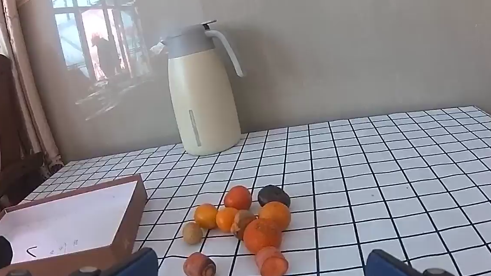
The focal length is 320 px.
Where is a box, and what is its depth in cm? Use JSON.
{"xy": [87, 226], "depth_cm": 48.0}
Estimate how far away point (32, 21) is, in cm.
70.4
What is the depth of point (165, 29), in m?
0.702
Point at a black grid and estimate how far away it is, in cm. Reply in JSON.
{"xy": [447, 188], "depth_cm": 39.8}
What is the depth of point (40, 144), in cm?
82.7
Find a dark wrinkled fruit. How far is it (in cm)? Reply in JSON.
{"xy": [270, 192], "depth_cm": 42.9}
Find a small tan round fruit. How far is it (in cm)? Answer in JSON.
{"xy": [243, 218], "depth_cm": 38.0}
